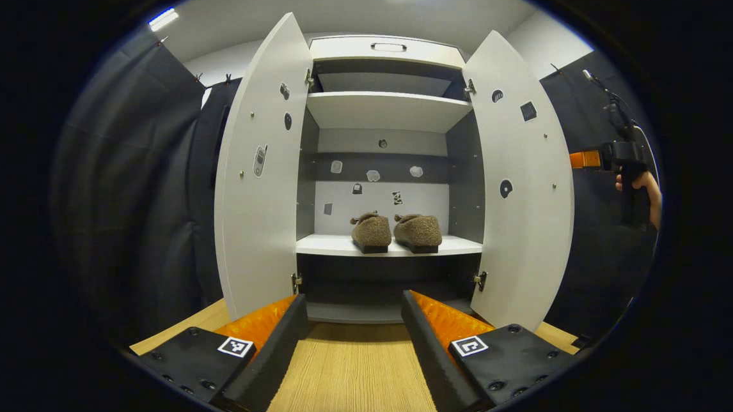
please estimate depth for the surface at (215, 297)
(Unit: centimetres) -> It's 79.6 cm away.
Quick one: the surface at (347, 329) or the surface at (454, 232), which is farther out from the camera? -> It's the surface at (454, 232).
how about the surface at (306, 291), is it farther than 100 cm from the camera
(yes/no) -> No.
I'm checking: the surface at (502, 250) further than 20 cm from the camera? (yes/no) -> Yes.
